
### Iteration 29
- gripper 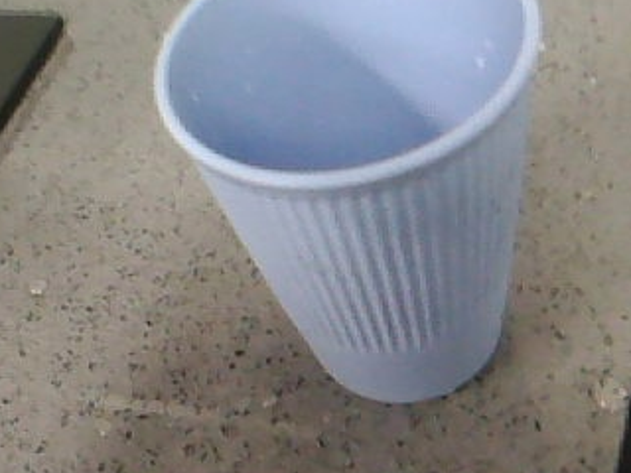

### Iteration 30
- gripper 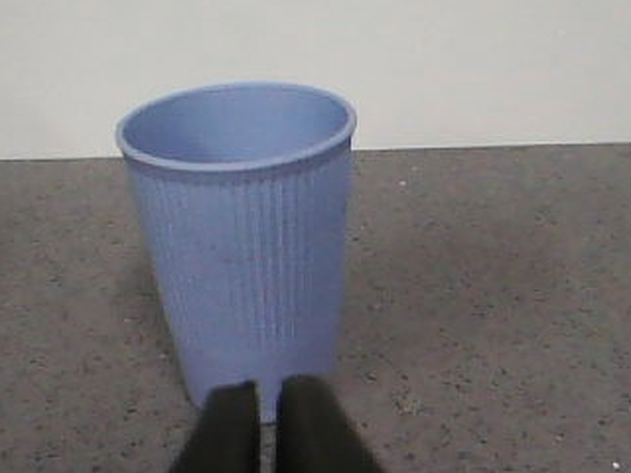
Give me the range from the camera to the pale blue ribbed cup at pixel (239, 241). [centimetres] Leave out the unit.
30.4

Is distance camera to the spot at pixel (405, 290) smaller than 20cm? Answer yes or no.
No

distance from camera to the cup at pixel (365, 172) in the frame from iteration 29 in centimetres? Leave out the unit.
17.9

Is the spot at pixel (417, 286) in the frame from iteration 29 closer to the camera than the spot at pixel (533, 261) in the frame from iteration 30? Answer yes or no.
Yes

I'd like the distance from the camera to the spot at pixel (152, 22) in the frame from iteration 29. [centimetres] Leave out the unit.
40.5

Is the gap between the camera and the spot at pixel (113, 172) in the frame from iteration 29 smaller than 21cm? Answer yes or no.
No

